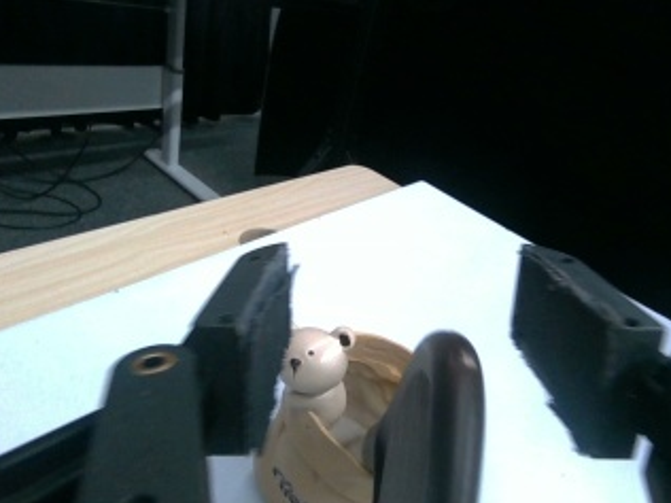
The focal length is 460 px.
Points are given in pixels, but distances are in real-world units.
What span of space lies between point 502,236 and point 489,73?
94.7 centimetres

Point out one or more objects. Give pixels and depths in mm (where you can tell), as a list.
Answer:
- pale bear figurine (317, 366): 171 mm
- dark rounded handle (434, 414)

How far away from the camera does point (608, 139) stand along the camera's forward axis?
1.14 metres

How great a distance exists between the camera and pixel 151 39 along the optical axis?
1.57 meters

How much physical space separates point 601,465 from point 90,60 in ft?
5.56

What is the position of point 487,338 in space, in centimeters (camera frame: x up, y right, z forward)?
(-6.9, 12.1, 35.9)

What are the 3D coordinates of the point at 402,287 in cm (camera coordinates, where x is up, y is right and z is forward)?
(-3.1, 5.8, 39.0)

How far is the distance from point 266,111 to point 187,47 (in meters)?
0.66

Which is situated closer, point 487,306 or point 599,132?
point 487,306

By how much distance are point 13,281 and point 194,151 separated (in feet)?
5.68

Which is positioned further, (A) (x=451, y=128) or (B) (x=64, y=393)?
(A) (x=451, y=128)

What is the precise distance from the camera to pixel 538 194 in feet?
4.23

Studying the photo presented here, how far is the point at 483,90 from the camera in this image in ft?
4.29

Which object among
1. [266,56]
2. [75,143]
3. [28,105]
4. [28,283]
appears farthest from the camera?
[266,56]

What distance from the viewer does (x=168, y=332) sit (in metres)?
0.29

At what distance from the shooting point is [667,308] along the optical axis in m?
1.17

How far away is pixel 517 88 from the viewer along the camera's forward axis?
124.6 cm

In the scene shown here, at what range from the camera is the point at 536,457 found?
276mm
